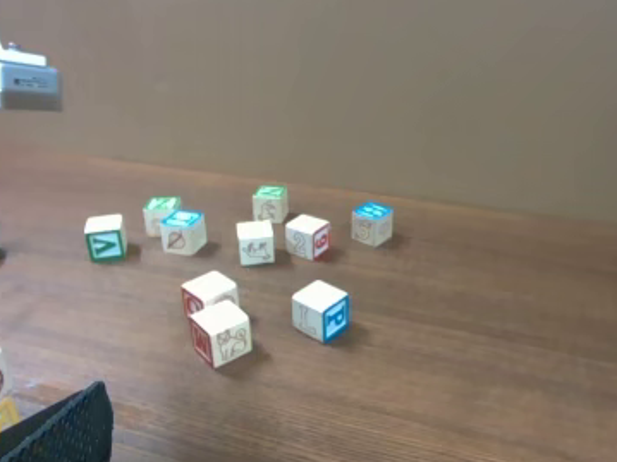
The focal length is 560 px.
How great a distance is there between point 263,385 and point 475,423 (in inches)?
5.34

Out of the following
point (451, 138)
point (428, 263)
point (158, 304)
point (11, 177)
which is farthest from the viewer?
point (11, 177)

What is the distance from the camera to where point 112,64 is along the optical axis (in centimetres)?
71.1

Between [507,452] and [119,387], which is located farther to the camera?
[119,387]

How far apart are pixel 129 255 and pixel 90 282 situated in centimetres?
5.0

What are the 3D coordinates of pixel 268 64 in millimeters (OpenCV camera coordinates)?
(-43, -188, 634)

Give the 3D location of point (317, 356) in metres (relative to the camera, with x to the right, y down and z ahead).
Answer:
(0.007, 0.087, 0.393)

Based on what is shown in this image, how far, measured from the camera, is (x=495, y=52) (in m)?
0.536

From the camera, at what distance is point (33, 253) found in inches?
21.34

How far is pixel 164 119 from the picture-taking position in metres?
0.721

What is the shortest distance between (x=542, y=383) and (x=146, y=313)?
0.295 m

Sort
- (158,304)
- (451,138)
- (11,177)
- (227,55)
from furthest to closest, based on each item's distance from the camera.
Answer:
(11,177), (227,55), (451,138), (158,304)

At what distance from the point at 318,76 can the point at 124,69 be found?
25.2 cm

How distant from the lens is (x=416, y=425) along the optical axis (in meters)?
0.334

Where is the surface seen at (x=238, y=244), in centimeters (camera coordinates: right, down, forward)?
(-6.5, 1.3, 54.5)

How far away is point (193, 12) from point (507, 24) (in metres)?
0.347

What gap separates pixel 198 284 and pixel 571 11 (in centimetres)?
41.7

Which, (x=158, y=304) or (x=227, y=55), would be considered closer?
(x=158, y=304)

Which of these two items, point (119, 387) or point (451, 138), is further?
point (451, 138)

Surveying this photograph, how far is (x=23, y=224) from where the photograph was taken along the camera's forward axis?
0.599 metres

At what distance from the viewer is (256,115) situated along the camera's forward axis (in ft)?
2.197

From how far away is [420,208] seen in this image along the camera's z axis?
607 millimetres

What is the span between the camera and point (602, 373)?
36.1 cm
